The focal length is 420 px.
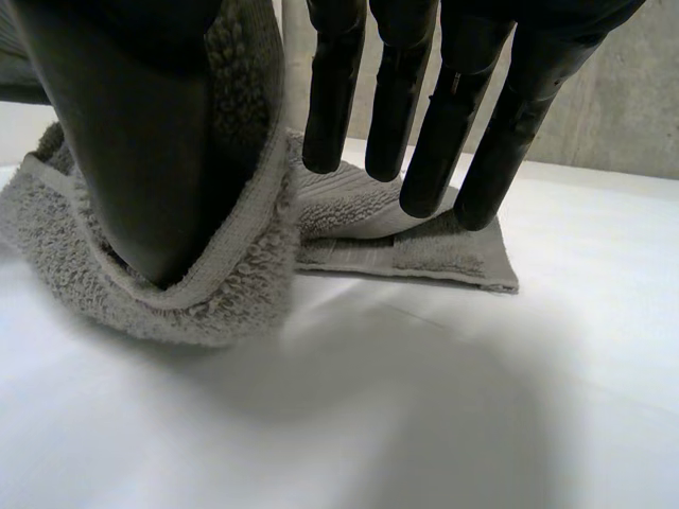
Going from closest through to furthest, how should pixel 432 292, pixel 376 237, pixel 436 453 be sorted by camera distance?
pixel 436 453, pixel 432 292, pixel 376 237

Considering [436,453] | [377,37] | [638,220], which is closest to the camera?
[436,453]

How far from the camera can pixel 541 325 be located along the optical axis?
188 millimetres

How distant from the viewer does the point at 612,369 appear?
0.526ft

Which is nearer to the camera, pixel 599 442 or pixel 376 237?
pixel 599 442

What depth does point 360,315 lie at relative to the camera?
0.632 ft

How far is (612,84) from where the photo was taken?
560 mm

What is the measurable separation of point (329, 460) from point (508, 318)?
0.367ft

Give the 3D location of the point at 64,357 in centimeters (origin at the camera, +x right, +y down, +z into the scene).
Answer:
(-10.6, 4.2, 16.1)

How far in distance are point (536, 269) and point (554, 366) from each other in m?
0.095

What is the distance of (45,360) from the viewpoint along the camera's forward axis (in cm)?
16.0

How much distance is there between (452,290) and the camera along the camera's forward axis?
21.1cm

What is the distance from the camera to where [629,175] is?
1.846 feet

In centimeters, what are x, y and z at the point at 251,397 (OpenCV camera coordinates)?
(-2.9, 5.1, 14.5)

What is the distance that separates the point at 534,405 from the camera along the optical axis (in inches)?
5.63

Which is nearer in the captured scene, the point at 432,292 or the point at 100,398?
the point at 100,398

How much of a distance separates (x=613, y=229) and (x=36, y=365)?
37.4 centimetres

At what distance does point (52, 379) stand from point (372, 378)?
117 mm

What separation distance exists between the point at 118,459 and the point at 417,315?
0.128 m

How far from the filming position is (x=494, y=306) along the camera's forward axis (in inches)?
7.87

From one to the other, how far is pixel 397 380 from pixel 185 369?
0.260ft

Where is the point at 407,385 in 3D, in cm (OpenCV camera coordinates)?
(2.6, 4.9, 15.2)

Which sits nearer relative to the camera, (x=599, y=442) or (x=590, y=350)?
(x=599, y=442)
